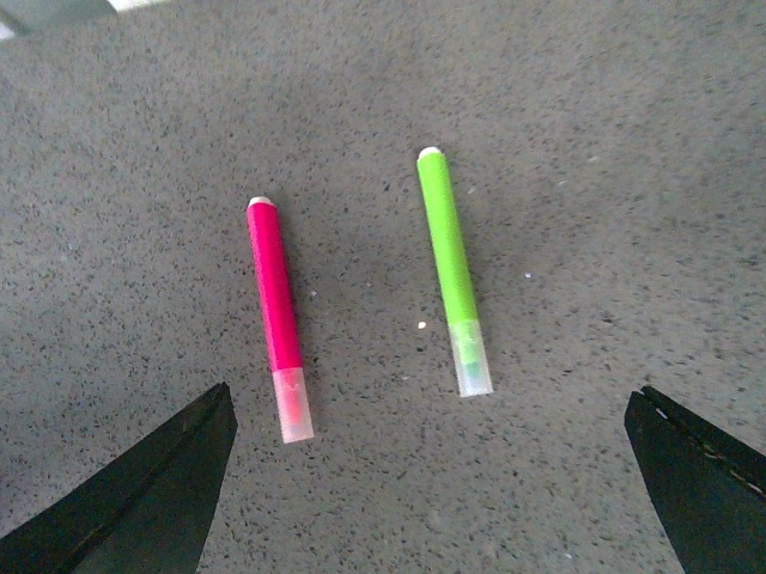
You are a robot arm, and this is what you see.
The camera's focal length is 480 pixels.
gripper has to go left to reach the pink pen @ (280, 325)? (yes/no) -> Yes
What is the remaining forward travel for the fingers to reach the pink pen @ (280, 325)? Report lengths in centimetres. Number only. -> 12.4
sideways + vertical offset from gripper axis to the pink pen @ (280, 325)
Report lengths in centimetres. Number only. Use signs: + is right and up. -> -6.0, -6.5
